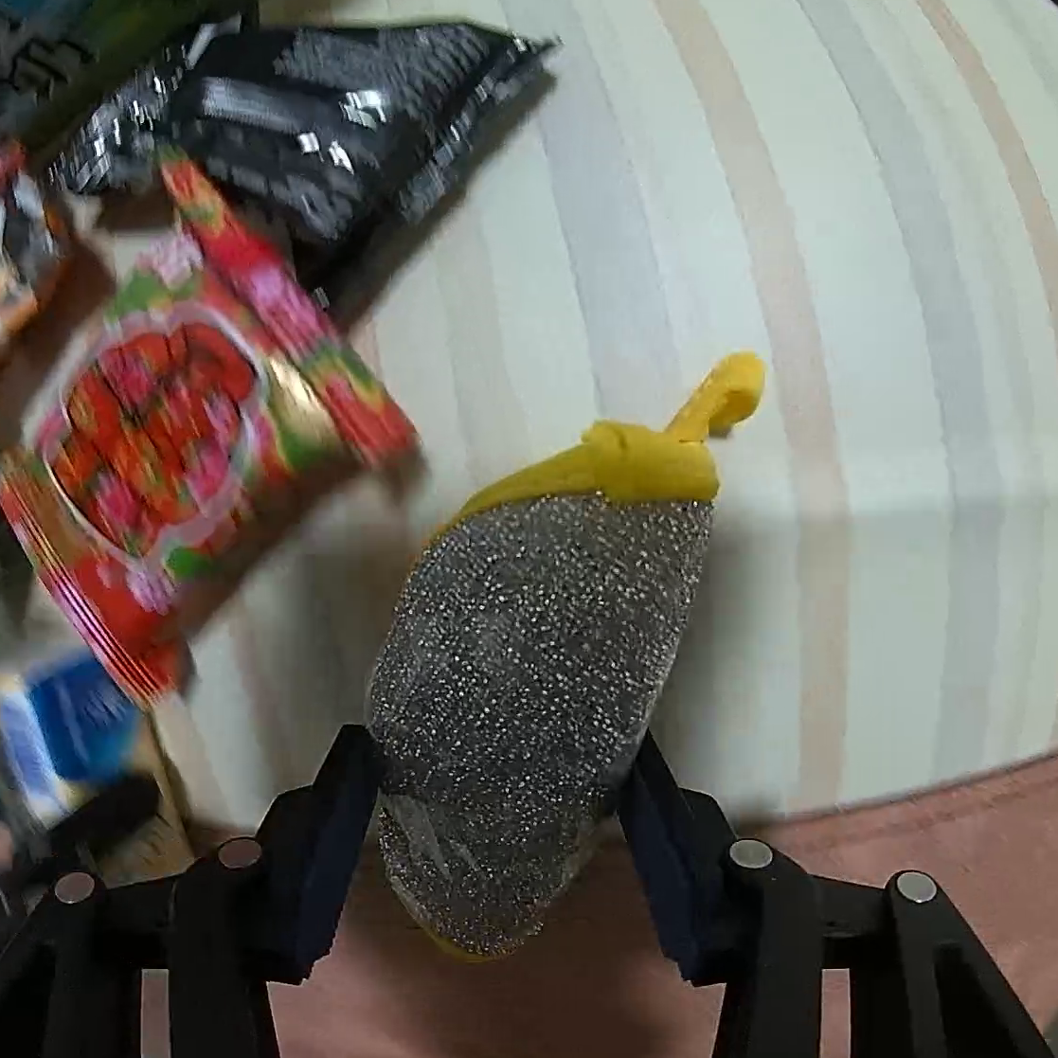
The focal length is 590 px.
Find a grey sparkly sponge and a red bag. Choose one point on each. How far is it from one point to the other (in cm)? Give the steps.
Grey sparkly sponge: at (535, 688), depth: about 9.3 cm
Red bag: at (184, 449), depth: about 11.7 cm
Gap in the image plane: about 9.1 cm
Depth gap = 11.7 - 9.3 = 2.4 cm
Distance = sqrt(gap in the image plane^2 + depth gap^2) = sqrt(9.1^2 + 2.4^2) = 9.4 cm
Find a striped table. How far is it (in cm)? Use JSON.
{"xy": [923, 374], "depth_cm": 9.3}
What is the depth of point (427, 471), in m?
0.118
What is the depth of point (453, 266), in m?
0.108
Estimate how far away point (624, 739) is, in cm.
9.4
